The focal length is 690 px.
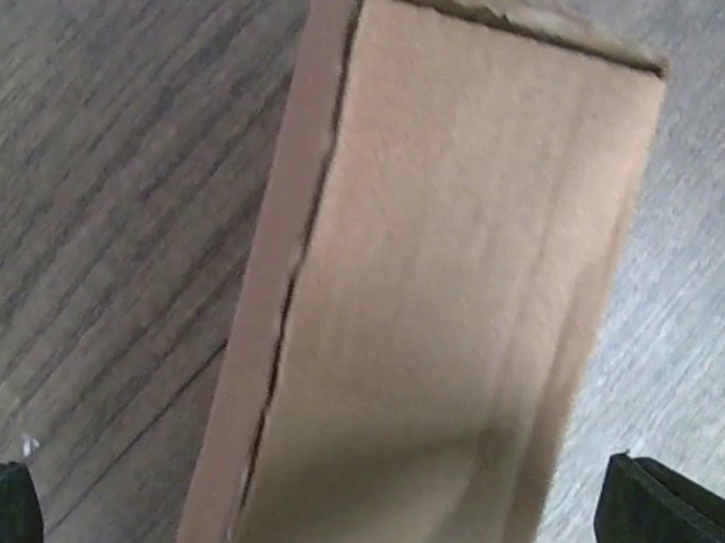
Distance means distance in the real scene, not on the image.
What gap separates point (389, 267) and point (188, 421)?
0.12 meters

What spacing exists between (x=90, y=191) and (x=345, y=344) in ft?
0.40

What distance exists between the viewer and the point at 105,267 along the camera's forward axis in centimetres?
19.5

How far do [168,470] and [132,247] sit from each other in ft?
0.22

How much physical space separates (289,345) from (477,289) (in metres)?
0.03

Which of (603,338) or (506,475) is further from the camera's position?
(603,338)

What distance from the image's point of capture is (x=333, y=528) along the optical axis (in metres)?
0.11

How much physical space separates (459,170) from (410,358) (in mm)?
29

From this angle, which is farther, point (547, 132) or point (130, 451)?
point (130, 451)

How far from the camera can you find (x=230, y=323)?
199 mm

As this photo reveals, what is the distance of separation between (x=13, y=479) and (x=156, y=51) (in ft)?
0.46

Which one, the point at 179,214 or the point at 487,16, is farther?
the point at 179,214

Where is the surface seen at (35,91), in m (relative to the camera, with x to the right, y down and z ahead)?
(-0.094, -0.052, 0.190)

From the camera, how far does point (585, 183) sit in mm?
107

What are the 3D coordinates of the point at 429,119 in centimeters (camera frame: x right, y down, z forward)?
(1.0, -2.2, 10.0)

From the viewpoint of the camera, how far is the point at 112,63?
19.2cm

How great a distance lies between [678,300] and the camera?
0.692 ft

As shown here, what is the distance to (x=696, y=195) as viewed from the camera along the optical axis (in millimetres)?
209

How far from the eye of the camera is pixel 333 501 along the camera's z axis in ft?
0.35

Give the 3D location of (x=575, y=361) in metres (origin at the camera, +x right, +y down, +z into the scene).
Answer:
(0.033, 0.014, 0.111)

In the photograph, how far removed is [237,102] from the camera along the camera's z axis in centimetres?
19.6
